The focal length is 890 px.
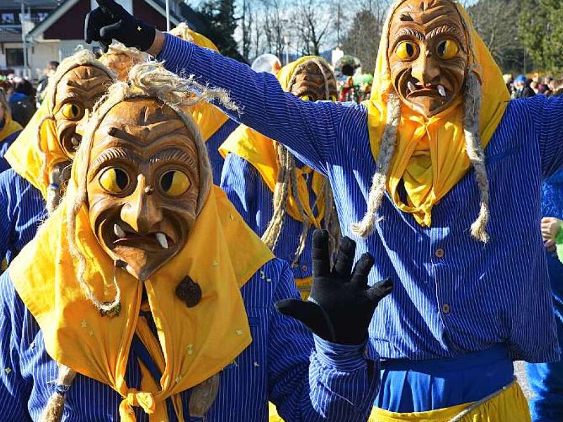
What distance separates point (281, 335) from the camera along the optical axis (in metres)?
2.29

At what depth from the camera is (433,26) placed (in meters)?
3.04

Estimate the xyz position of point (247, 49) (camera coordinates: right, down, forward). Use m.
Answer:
(-2.55, -12.03, 66.05)

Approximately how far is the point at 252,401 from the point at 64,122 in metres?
2.15

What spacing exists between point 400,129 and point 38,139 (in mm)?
1842

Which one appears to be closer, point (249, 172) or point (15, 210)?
point (15, 210)

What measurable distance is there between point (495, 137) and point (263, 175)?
2144mm

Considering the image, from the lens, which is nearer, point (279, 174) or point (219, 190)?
point (219, 190)

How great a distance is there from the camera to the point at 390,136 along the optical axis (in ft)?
9.88

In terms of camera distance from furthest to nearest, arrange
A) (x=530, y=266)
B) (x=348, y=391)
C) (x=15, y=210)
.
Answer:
(x=15, y=210) > (x=530, y=266) > (x=348, y=391)

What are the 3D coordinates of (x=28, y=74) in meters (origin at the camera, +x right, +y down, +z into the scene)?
(-12.36, -6.68, 43.52)

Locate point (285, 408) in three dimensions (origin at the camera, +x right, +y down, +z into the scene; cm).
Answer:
(1, 49, 221)

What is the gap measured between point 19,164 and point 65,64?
51cm

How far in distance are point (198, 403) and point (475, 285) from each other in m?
1.12

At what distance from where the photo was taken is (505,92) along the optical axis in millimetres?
3124

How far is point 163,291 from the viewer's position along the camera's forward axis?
2.14 meters

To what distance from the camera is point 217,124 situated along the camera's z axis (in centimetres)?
577

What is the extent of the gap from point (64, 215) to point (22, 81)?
1090 centimetres

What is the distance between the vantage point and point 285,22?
68.8 meters

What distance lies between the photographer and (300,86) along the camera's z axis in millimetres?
5281

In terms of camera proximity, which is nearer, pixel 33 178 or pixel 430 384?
pixel 430 384

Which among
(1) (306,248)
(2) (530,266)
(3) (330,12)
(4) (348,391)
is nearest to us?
(4) (348,391)

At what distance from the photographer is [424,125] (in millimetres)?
3031
